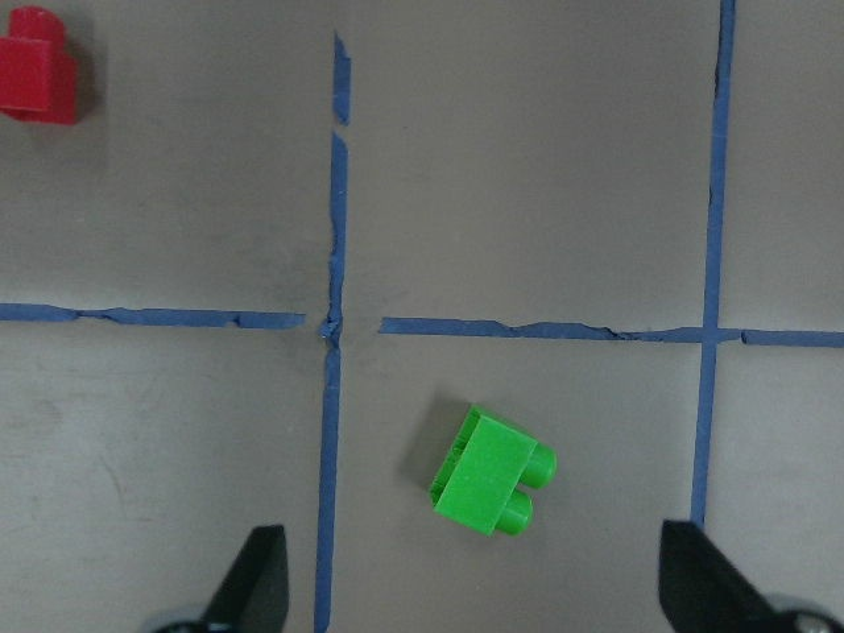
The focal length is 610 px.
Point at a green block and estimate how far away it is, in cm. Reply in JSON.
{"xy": [493, 455], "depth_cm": 35.1}
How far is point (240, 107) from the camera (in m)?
0.361
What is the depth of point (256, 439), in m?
0.374
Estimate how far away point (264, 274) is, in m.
0.368
